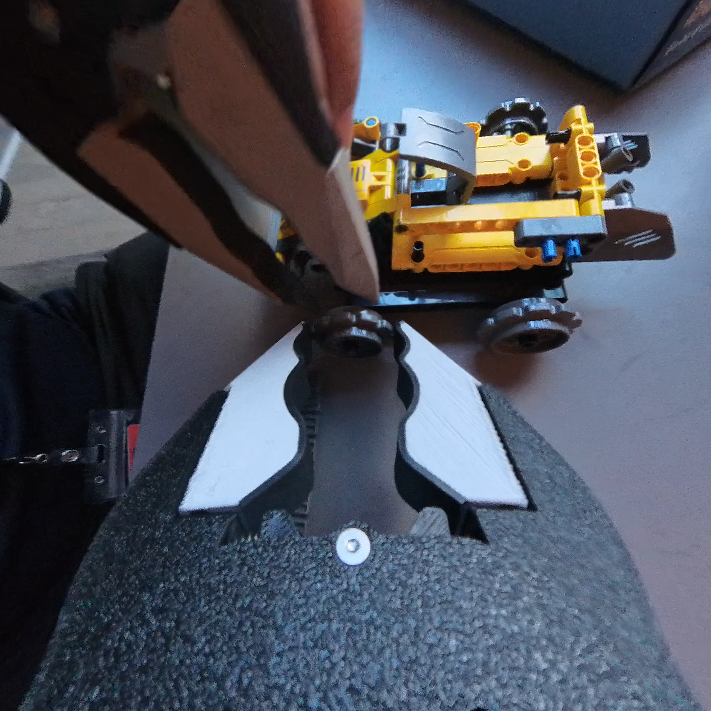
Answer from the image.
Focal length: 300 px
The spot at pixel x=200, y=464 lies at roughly 7cm from the camera.
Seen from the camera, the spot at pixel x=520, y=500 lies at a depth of 6cm.
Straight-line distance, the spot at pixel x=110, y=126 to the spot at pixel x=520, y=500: 14cm.
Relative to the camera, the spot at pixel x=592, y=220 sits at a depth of 11cm.
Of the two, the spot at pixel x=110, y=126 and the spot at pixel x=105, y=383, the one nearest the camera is the spot at pixel x=110, y=126.
